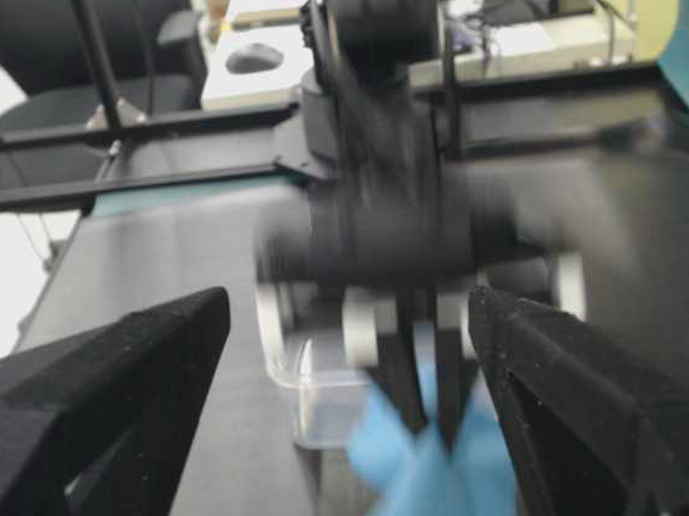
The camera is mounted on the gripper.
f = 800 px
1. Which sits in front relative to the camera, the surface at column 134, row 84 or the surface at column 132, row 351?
surface at column 132, row 351
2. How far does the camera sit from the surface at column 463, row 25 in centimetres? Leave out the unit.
118
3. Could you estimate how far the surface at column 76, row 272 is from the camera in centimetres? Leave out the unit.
67
